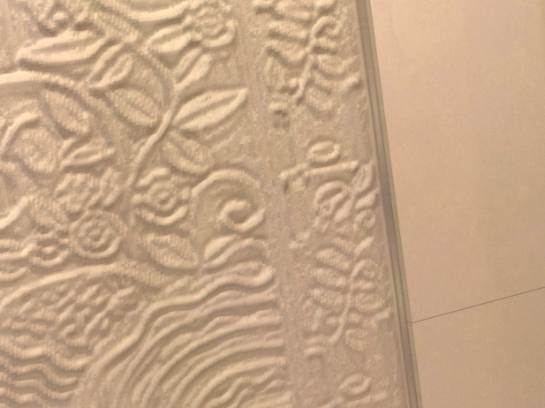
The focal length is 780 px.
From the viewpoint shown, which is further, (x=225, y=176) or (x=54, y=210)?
(x=225, y=176)

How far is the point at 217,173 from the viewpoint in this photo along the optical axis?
126cm

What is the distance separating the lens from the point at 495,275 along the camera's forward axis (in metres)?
1.44

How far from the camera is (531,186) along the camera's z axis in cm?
145

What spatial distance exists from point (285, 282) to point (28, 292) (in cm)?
42

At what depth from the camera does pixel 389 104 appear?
52.5 inches

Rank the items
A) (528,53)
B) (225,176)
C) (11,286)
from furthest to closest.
(528,53)
(225,176)
(11,286)

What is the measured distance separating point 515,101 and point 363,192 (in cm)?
33

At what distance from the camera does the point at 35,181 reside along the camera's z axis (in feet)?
3.77

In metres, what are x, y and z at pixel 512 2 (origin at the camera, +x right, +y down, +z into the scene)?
(0.43, -0.36, 1.42)

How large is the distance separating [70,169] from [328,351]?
0.53m

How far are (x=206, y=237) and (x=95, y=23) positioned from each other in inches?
14.6

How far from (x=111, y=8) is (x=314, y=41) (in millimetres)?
336

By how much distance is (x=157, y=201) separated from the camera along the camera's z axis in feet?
4.01

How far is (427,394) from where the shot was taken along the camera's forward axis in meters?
1.40

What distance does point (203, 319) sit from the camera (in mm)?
1255

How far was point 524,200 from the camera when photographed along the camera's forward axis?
1.45 meters

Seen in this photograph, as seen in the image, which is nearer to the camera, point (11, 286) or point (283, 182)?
point (11, 286)

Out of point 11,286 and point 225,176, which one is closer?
point 11,286

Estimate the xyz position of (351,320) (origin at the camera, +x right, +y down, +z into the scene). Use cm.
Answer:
(14, 20, 136)

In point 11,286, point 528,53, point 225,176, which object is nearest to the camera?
point 11,286

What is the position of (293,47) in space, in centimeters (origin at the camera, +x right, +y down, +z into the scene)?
(3, -26, 129)

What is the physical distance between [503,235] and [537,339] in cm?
21
